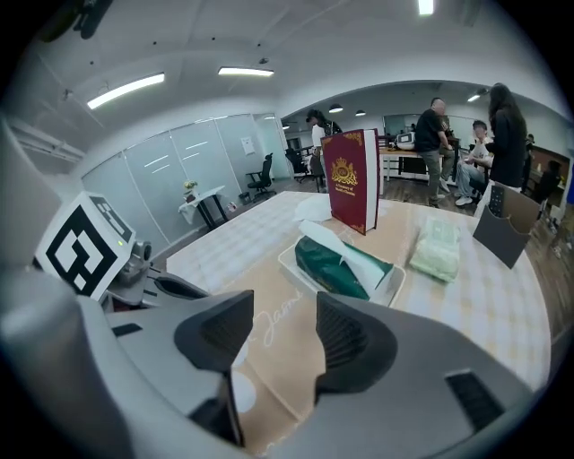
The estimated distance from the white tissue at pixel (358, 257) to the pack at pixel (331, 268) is 4.3 centimeters.
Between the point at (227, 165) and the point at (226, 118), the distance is 122.5 centimeters.
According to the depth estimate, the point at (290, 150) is 367.5 centimeters from the camera.
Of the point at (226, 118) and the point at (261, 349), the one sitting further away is the point at (226, 118).
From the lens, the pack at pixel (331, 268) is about 19.2 centimeters away.
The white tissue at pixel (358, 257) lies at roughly 16.7 centimeters from the camera.
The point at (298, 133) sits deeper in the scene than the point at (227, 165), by 151.3 centimeters.
